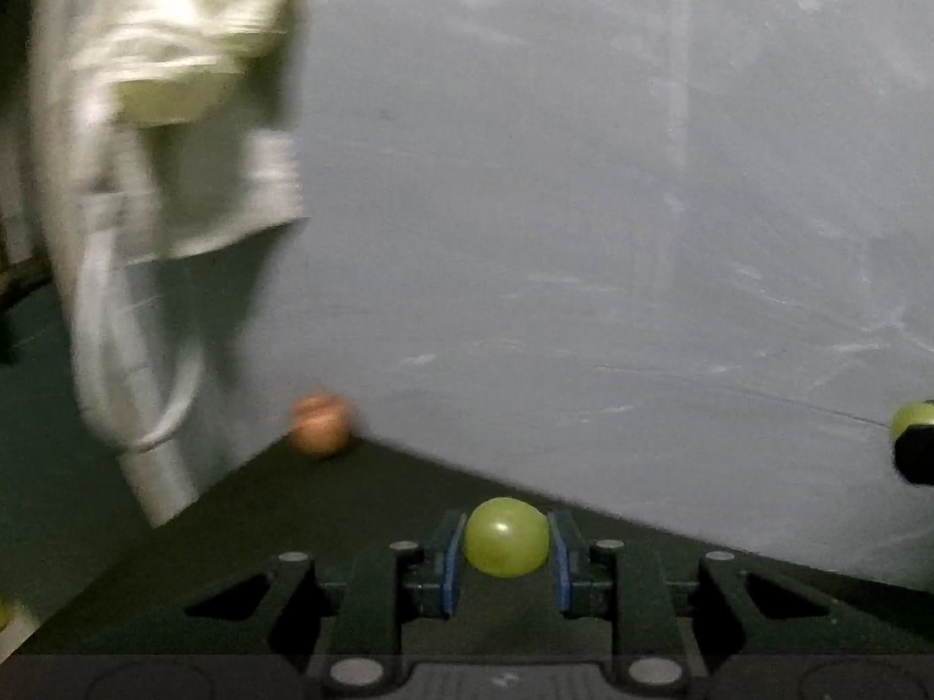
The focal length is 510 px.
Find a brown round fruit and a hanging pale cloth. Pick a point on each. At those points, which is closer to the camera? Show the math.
Brown round fruit: at (319, 432), depth ≈ 46.1 cm
Hanging pale cloth: at (184, 50), depth ≈ 25.6 cm
Compare the depths: 25.6 < 46.1
Closer to the camera: hanging pale cloth
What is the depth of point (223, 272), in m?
0.519
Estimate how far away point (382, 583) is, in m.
0.088
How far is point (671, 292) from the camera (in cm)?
32.2
